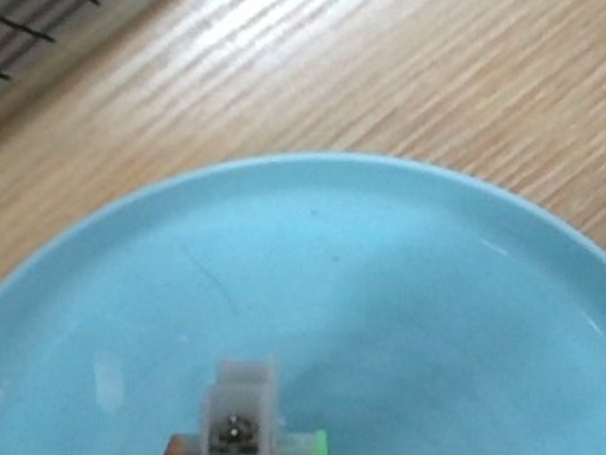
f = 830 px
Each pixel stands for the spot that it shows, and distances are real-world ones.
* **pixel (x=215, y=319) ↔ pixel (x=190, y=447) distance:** 4.4cm
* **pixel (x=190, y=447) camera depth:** 14.9cm
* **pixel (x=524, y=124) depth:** 19.1cm
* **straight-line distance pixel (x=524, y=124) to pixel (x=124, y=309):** 10.1cm
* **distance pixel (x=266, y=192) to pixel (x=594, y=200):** 7.7cm
